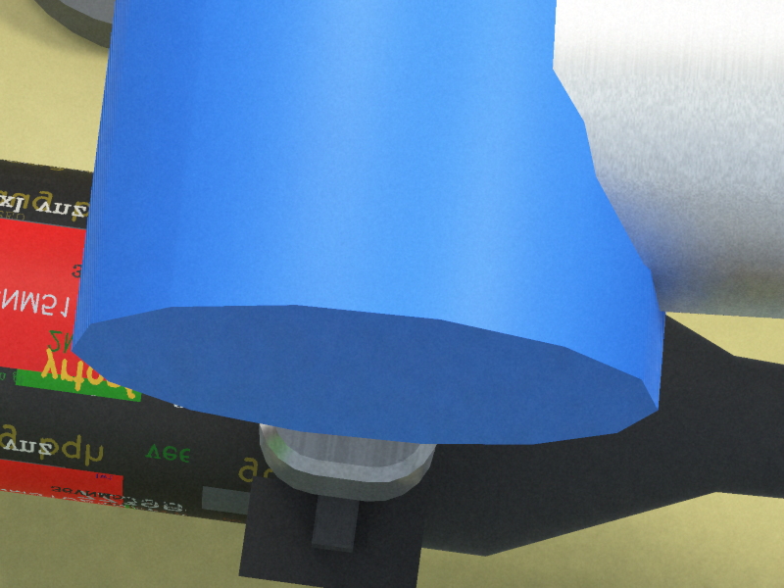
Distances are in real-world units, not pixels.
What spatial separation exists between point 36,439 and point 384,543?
0.091 metres

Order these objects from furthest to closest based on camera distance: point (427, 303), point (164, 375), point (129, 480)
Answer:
1. point (129, 480)
2. point (164, 375)
3. point (427, 303)

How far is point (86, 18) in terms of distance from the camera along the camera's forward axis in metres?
0.876

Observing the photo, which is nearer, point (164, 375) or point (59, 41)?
point (164, 375)

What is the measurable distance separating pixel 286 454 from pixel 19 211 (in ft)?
0.358

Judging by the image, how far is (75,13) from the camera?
0.877m

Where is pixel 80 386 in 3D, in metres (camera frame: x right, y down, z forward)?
(-0.069, 0.020, 0.688)

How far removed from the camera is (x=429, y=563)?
0.861 metres

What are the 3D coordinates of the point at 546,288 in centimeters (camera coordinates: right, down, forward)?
(2.3, -0.1, 46.2)

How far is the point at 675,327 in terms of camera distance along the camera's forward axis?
28.21 inches

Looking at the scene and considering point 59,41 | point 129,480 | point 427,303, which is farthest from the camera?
point 59,41

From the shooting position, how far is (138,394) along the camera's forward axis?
68.8 cm

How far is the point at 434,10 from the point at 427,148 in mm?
21

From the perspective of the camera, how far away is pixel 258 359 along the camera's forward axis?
0.490 meters

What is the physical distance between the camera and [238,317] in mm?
464

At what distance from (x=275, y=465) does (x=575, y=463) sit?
8.9 cm

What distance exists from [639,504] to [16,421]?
5.62 inches

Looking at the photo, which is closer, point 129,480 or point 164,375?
point 164,375

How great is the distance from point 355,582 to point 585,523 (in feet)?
0.276

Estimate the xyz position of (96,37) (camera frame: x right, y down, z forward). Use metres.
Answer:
(-0.084, -0.073, 0.890)

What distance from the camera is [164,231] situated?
1.534ft

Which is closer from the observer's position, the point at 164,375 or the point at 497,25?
the point at 497,25

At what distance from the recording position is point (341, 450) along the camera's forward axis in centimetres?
62.2
